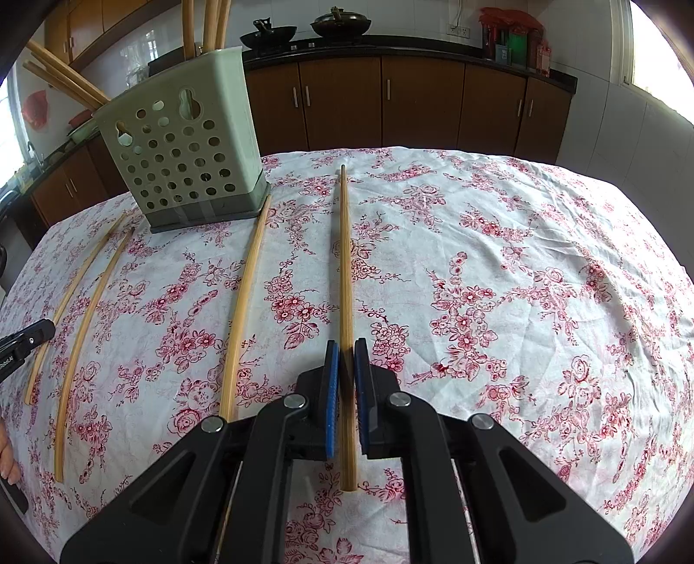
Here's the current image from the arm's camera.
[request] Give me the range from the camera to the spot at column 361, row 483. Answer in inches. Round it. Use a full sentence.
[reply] Looking through the camera, the spot at column 361, row 483 is about 4 in away.
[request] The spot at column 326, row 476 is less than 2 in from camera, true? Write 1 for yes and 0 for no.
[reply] 0
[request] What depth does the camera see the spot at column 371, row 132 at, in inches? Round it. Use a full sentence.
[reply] The camera is separated from the spot at column 371, row 132 by 48 in.
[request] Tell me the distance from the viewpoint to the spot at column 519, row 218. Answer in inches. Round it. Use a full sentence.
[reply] The camera depth at the spot at column 519, row 218 is 8 in.
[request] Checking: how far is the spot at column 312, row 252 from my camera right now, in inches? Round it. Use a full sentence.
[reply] The spot at column 312, row 252 lies at roughly 7 in from the camera.
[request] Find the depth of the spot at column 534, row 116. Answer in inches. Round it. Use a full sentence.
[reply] Looking through the camera, the spot at column 534, row 116 is about 40 in away.
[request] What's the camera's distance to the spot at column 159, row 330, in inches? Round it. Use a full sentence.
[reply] From where the picture was taken, the spot at column 159, row 330 is about 6 in away.
